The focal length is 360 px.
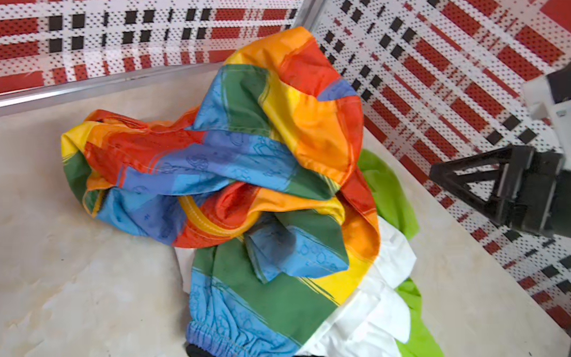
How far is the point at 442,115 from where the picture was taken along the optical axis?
0.706m

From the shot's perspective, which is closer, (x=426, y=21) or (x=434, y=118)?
(x=426, y=21)

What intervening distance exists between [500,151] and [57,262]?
430mm

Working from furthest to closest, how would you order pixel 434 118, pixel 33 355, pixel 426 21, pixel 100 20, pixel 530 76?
pixel 434 118 > pixel 426 21 > pixel 530 76 > pixel 100 20 > pixel 33 355

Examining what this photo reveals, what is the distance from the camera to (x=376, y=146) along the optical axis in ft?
2.392

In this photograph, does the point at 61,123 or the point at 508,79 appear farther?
the point at 508,79

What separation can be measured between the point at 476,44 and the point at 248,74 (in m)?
0.455

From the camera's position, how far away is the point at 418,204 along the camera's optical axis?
0.677 meters

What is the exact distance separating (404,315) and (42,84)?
1.836ft

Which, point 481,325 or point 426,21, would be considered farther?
point 426,21

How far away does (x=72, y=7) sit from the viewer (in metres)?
0.452

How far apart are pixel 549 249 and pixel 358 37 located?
0.501 metres

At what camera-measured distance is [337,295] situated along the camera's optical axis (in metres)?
0.381

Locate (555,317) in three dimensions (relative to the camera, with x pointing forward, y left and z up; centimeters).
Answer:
(70.5, -48.5, -23.8)

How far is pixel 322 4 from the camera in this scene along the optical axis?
0.778 metres

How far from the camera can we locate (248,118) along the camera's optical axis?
366mm

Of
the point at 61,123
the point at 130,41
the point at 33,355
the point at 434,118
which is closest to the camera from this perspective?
the point at 33,355

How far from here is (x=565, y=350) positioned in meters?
0.623

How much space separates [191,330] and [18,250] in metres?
0.189

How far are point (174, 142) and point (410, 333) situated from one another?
0.328 metres

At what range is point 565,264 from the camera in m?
0.666

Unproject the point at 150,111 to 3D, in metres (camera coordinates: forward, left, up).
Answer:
(0.520, 0.203, 0.093)

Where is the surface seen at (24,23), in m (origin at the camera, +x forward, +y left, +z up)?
(0.420, 0.328, 0.182)
